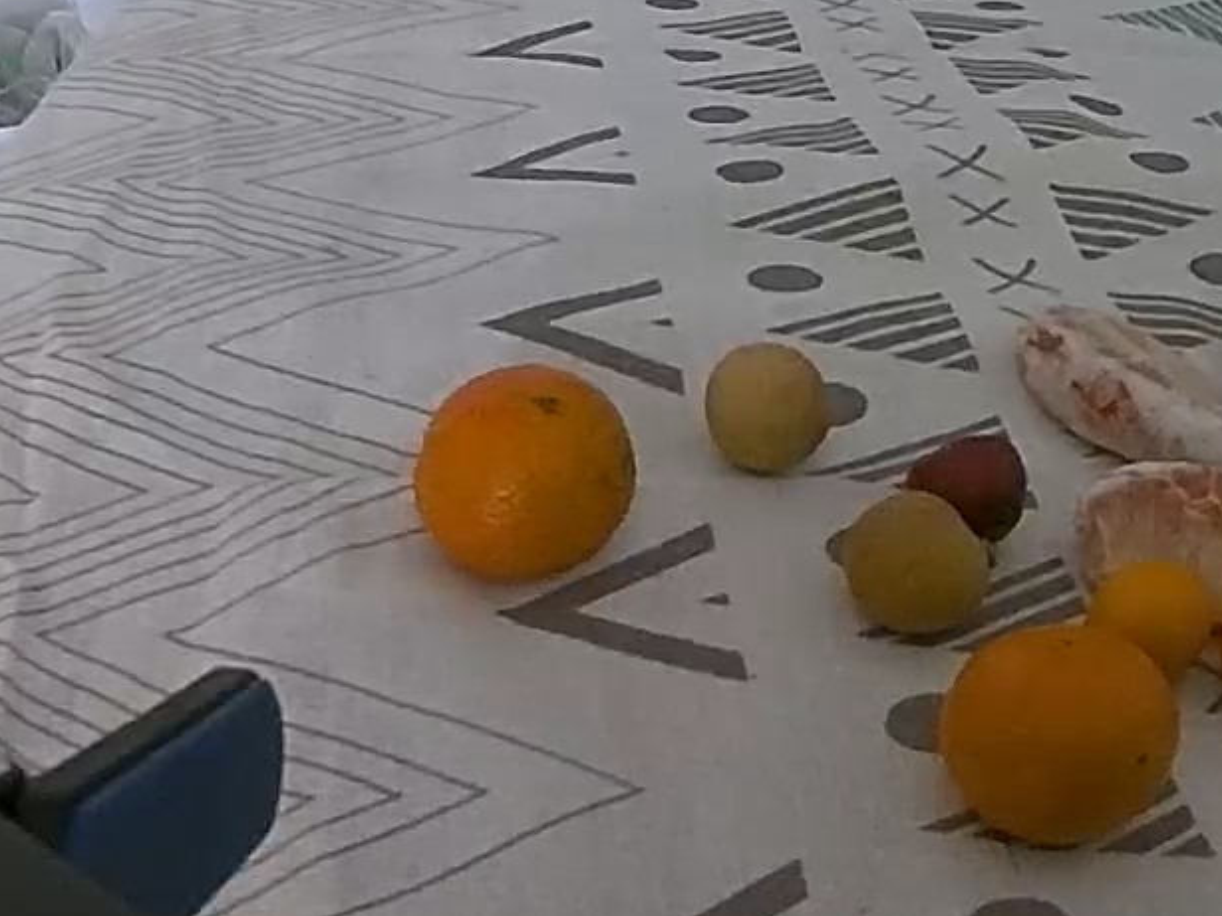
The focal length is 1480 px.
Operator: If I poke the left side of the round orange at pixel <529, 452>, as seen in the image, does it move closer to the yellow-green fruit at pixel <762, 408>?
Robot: Yes
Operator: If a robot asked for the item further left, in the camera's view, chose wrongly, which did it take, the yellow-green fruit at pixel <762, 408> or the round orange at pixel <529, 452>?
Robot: The yellow-green fruit
